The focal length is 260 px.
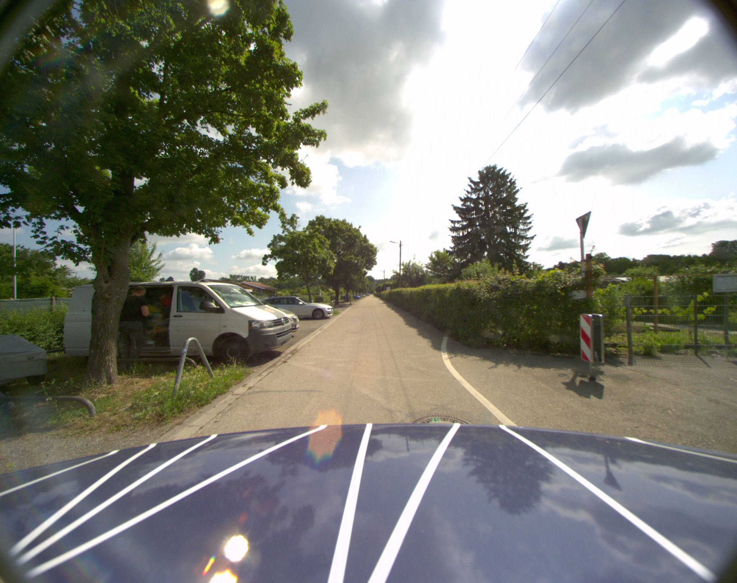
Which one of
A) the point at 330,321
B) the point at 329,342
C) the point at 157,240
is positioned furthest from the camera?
the point at 330,321

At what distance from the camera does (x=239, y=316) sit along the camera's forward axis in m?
5.71

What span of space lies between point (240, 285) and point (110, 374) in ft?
74.1

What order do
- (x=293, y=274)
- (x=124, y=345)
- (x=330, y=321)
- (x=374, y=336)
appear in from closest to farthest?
(x=124, y=345), (x=374, y=336), (x=330, y=321), (x=293, y=274)

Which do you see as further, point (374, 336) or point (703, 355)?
point (374, 336)

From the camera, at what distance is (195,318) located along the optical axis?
247 inches

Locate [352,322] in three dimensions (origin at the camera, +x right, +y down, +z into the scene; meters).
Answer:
(-0.97, 1.55, 14.26)

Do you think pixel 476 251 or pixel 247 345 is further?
pixel 476 251

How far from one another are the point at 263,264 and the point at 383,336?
11406 mm

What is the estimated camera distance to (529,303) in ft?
20.0

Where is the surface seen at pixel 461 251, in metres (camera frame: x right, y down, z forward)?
(10.84, -5.05, 30.61)

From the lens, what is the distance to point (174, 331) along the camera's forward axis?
5.55 m

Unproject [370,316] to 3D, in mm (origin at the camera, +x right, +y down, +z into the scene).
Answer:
(19, 1493, 17899)

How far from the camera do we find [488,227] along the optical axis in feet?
107

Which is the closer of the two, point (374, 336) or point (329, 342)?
point (329, 342)

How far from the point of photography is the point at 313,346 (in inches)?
327

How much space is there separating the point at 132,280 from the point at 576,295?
18.5 m

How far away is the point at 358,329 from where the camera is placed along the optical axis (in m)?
11.5

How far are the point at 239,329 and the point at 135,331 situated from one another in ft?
6.66

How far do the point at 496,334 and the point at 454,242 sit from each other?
27478mm

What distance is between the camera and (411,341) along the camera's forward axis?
853 cm

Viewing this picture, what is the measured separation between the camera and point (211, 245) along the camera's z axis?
14.2 ft

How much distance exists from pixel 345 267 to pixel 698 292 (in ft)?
79.7
